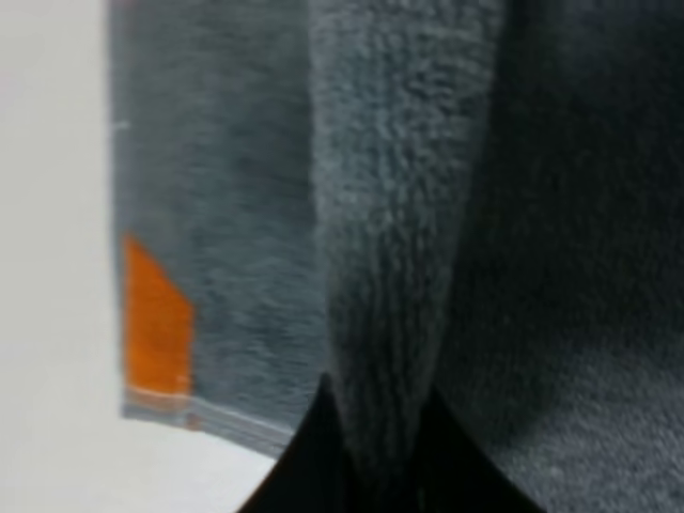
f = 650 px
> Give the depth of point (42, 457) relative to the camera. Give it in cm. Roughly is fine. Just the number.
19
